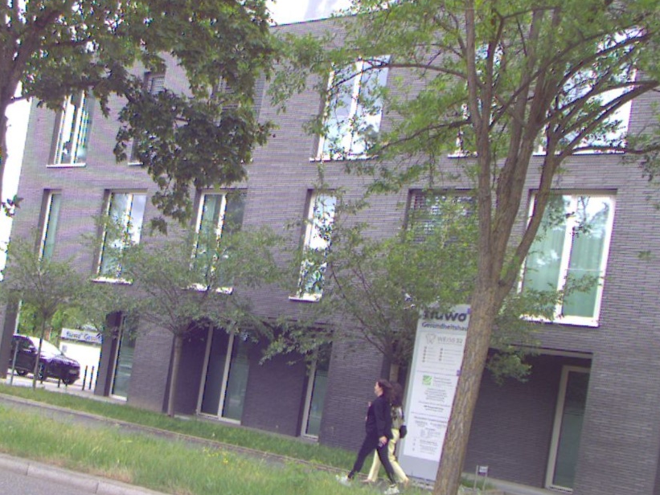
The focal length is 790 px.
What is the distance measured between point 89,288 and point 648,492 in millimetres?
13779

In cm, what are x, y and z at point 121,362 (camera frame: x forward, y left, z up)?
(2413, 653, -343)

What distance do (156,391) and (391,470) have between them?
36.5ft

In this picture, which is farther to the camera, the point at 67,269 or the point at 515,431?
the point at 67,269

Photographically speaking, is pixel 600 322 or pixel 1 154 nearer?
pixel 1 154

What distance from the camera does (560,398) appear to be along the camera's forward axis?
60.9 feet

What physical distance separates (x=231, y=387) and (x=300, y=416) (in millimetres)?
3961

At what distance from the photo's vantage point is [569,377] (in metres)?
18.6

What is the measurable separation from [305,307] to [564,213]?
764cm

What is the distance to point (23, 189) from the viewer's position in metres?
25.6

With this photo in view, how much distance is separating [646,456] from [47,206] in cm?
1849

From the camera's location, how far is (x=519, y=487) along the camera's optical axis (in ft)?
57.1

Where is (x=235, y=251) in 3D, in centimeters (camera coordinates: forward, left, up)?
(1871, 225, -8)

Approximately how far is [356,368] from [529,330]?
5.39m

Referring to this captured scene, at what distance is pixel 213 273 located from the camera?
62.1 feet

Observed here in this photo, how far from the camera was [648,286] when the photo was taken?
16.8 metres

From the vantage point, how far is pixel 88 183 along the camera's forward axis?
24246 millimetres

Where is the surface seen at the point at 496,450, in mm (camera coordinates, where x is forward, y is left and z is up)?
(18644, -3756, -4506)

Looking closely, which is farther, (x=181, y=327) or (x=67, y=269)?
(x=67, y=269)

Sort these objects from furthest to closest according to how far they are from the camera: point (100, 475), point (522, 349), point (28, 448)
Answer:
point (522, 349), point (28, 448), point (100, 475)

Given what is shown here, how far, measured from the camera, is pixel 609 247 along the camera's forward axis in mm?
17534

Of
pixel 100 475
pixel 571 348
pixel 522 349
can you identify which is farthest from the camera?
pixel 571 348

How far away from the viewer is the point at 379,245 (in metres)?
16.5
